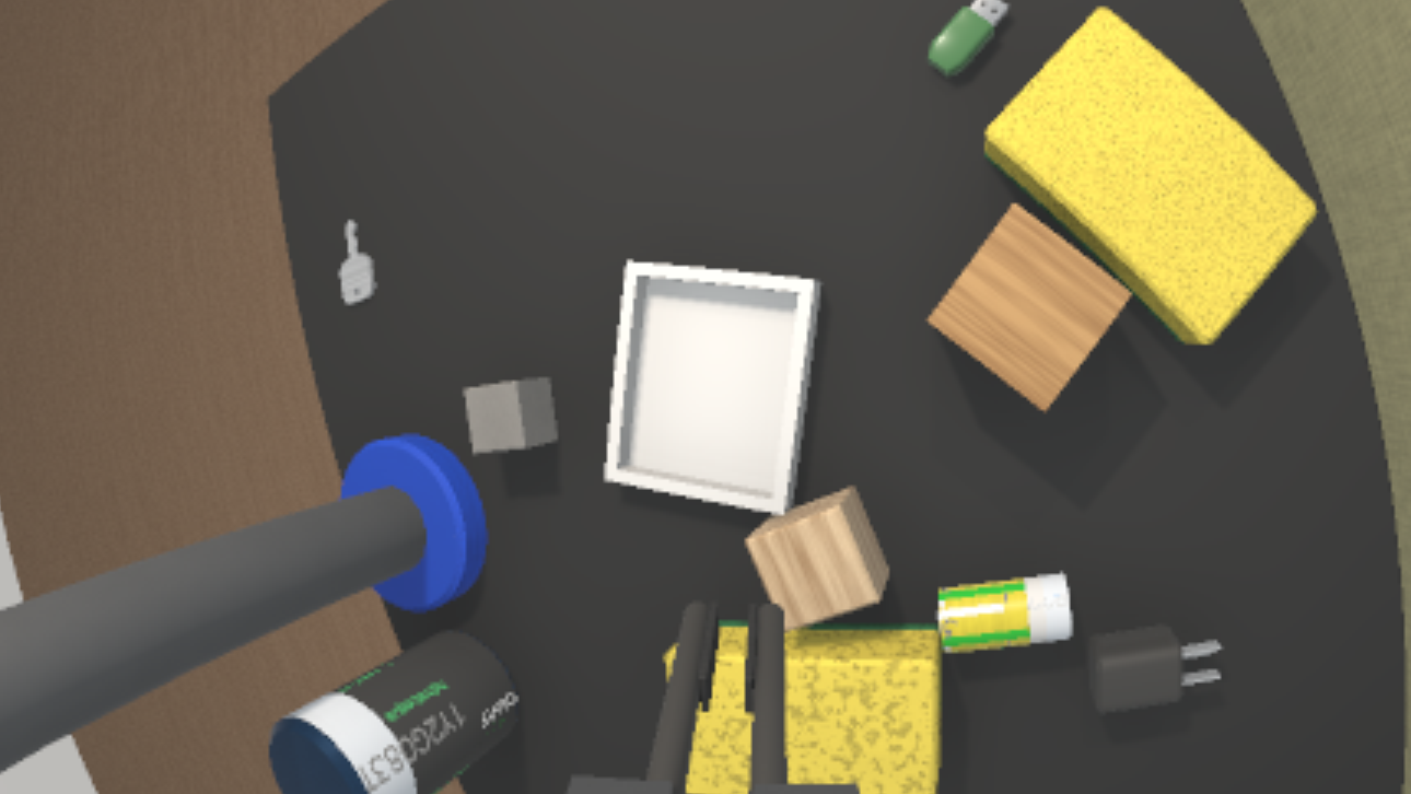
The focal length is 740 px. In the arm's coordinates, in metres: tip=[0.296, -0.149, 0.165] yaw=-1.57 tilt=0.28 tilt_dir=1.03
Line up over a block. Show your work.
Block: at (818, 559)
Going straight down, the gripper lands at: (815, 521)
Error right in the picture: about 0.001 m
Error up in the picture: about -0.015 m
Picture right, in the arm's axes = (cos(yaw), sin(yaw)) = (cos(-1.57), sin(-1.57)) = (0.001, -1.000)
Picture up, in the arm's axes = (-sin(yaw), cos(yaw)) = (1.000, 0.001)
Move = error right * picture right + error up * picture up = 0.001 * (0.001, -1.000) + (-0.015) * (1.000, 0.001) = (-0.015, -0.001) m
New position = tip + move = (0.296, -0.149) + (-0.015, -0.001) = (0.281, -0.150) m
Distance to move = sqrt((-0.015)^2 + (-0.001)^2) = 0.015 m
Lined up already (within 0.02 m)? 0.015 < 0.02, so yes
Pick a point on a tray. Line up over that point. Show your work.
Tray: at (710, 382)
Going straight down, the gripper lands at: (815, 521)
Error right in the picture: about -0.052 m
Error up in the picture: about 0.046 m
Picture right, in the arm's axes = (cos(yaw), sin(yaw)) = (cos(-1.57), sin(-1.57)) = (0.001, -1.000)
Picture up, in the arm's axes = (-sin(yaw), cos(yaw)) = (1.000, 0.001)
Move = error right * picture right + error up * picture up = -0.052 * (0.001, -1.000) + 0.046 * (1.000, 0.001) = (0.046, 0.052) m
New position = tip + move = (0.296, -0.149) + (0.046, 0.052) = (0.342, -0.097) m
Distance to move = sqrt(0.046^2 + 0.052^2) = 0.069 m
Lined up already (within 0.02 m)? 0.069 >= 0.02, so no
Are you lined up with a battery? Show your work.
Battery: at (1005, 615)
Going straight down, the gripper lands at: (815, 521)
Error right in the picture: about 0.070 m
Error up in the picture: about -0.037 m
Picture right, in the arm's axes = (cos(yaw), sin(yaw)) = (cos(-1.57), sin(-1.57)) = (0.001, -1.000)
Picture up, in the arm's axes = (-sin(yaw), cos(yaw)) = (1.000, 0.001)
Move = error right * picture right + error up * picture up = 0.070 * (0.001, -1.000) + (-0.037) * (1.000, 0.001) = (-0.037, -0.070) m
New position = tip + move = (0.296, -0.149) + (-0.037, -0.070) = (0.259, -0.219) m
Distance to move = sqrt((-0.037)^2 + (-0.070)^2) = 0.079 m
Lined up (within 0.02 m)? 0.079 >= 0.02, so no
